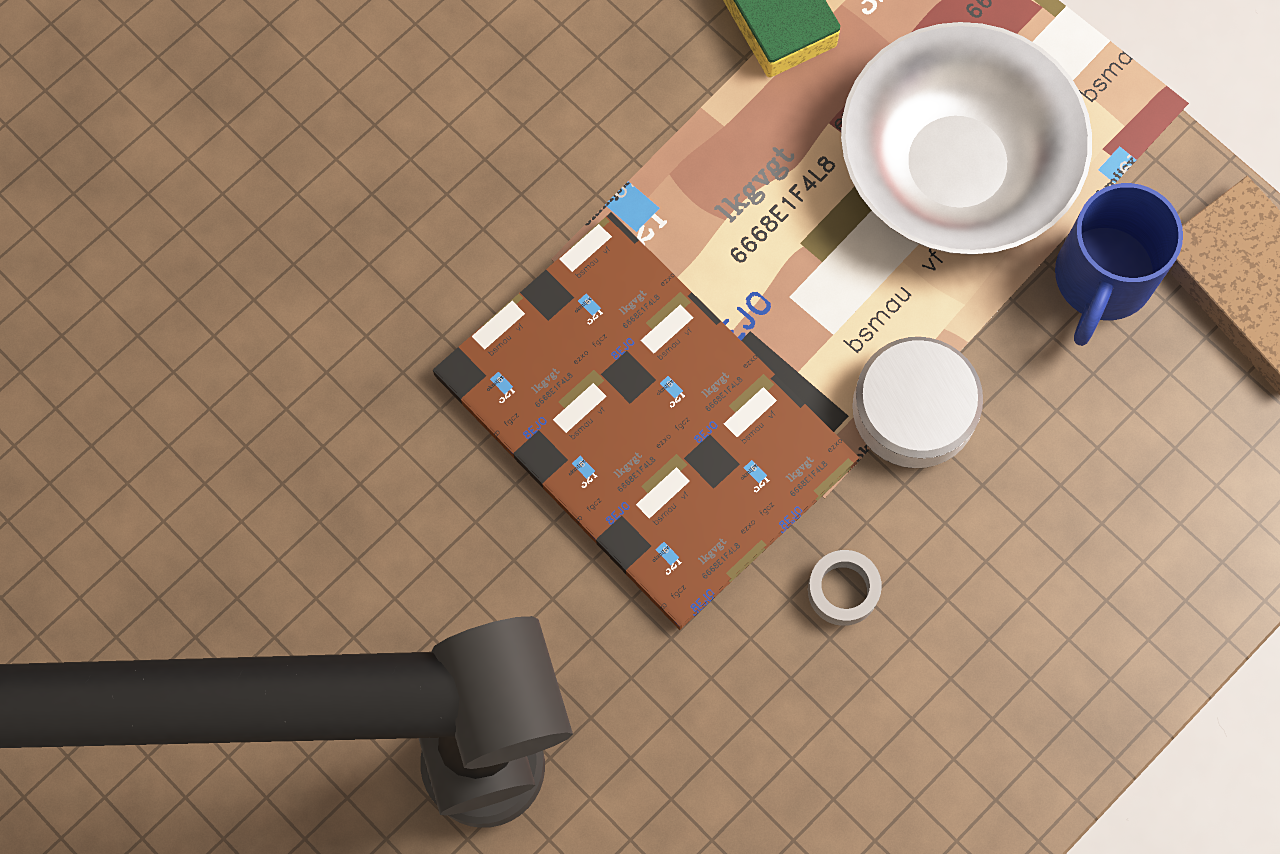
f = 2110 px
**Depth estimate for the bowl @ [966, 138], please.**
1.49 m from the camera.

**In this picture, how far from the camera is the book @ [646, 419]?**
Roughly 1.43 m from the viewpoint.

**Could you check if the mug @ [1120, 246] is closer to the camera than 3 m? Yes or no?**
yes

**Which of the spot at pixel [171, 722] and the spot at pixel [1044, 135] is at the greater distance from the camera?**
The spot at pixel [1044, 135], I'd say.

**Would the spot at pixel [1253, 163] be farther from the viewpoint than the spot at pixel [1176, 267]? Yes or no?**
yes

